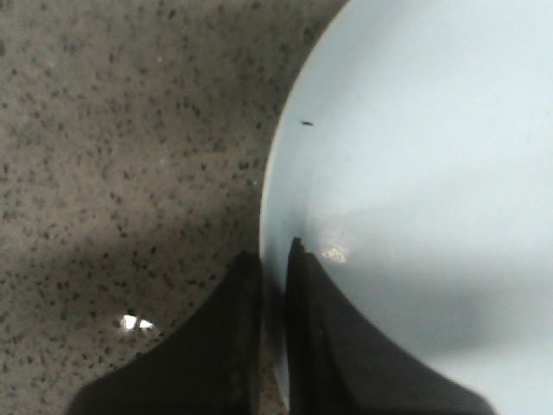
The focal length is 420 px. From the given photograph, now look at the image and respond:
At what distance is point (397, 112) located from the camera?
13.2 cm

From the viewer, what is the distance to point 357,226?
13.3 centimetres

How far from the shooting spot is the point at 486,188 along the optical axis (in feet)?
0.441

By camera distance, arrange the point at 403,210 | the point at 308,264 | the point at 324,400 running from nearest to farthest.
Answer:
the point at 324,400 < the point at 308,264 < the point at 403,210

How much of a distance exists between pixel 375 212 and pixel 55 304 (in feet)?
0.333

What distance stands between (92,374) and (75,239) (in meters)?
0.041

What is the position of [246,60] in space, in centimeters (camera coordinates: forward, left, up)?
(12.9, 0.9, 3.9)

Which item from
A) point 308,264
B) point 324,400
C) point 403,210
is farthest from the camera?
point 403,210

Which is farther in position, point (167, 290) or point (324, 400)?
point (167, 290)

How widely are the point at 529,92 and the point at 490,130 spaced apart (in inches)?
0.65

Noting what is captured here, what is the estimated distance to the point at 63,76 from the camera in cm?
12.8

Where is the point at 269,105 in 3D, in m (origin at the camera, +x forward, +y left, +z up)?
(0.129, 0.002, 0.025)

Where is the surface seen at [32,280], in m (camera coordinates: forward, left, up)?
(0.128, 0.074, -0.028)

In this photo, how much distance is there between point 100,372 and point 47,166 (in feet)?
0.210

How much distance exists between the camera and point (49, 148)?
0.128 meters

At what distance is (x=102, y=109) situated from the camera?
129mm

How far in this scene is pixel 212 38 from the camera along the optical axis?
0.129 meters

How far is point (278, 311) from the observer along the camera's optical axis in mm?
122

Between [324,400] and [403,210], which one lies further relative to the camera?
[403,210]

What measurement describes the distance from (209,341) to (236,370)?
0.45 inches

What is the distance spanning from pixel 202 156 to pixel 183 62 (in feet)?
0.095

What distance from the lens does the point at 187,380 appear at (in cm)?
6.1
